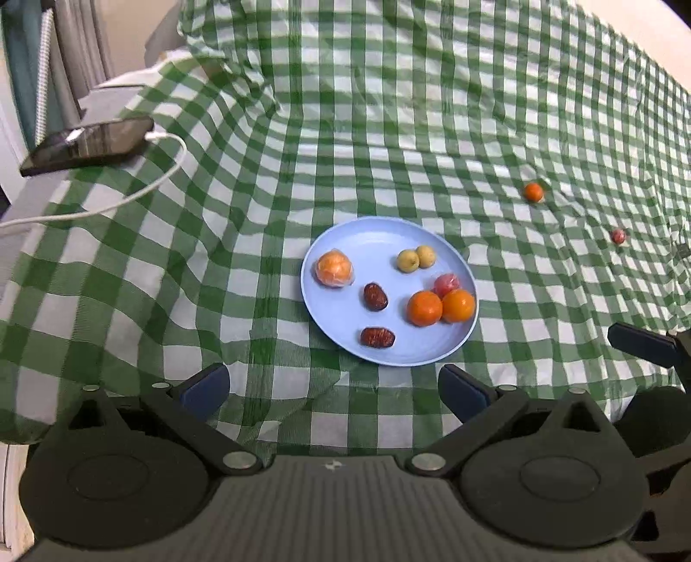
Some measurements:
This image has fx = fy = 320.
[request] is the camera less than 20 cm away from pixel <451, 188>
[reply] No
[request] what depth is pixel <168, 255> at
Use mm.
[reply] Approximately 251 mm
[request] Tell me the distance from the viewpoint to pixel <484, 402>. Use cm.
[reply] Approximately 9.5 cm
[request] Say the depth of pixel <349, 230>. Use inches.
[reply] Approximately 15.1 in
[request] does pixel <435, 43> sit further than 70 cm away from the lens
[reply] No
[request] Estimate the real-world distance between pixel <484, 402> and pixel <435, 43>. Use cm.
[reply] Approximately 64.0 cm
